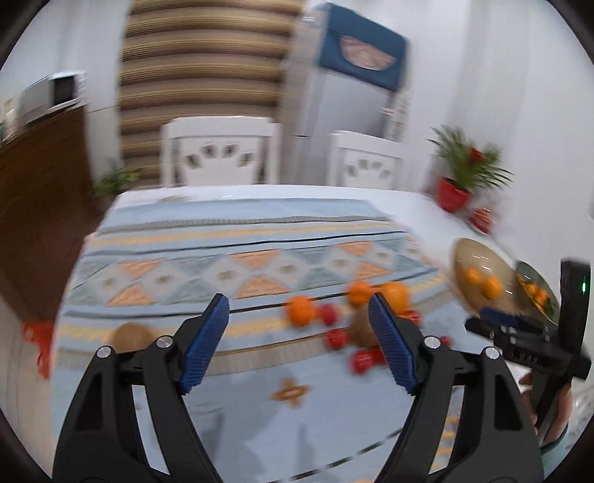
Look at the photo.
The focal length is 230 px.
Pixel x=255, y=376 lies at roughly 227 millimeters from the camera.
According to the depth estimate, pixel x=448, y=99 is 632 millimeters from the camera.
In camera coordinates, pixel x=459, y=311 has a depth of 351 millimeters.
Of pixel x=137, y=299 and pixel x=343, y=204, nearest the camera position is pixel x=137, y=299.
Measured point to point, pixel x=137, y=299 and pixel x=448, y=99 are 1108 millimeters apart.
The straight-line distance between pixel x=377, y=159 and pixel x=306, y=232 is 556 millimeters.
